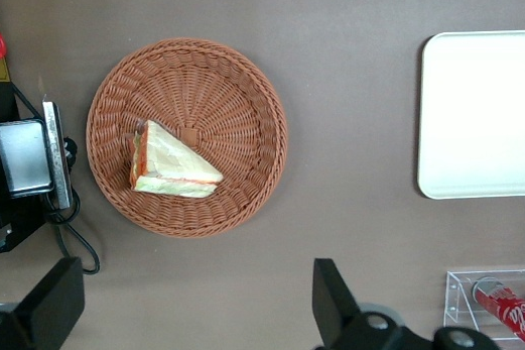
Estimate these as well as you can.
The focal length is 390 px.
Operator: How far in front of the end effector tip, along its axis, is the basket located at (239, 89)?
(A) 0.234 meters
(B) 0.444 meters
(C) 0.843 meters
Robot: (B) 0.444 meters
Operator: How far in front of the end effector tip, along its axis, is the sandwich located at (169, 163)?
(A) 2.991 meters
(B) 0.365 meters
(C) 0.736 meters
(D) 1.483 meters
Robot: (B) 0.365 meters
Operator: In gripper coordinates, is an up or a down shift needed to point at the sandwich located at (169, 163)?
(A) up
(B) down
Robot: (B) down
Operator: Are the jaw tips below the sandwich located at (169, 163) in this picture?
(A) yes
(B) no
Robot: (A) yes
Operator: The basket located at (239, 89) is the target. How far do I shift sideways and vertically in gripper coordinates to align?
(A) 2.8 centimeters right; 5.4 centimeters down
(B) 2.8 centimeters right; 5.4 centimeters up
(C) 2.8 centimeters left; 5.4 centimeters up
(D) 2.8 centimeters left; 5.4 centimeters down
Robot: (B) 2.8 centimeters right; 5.4 centimeters up
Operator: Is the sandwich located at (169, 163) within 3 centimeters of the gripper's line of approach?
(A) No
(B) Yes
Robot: (A) No
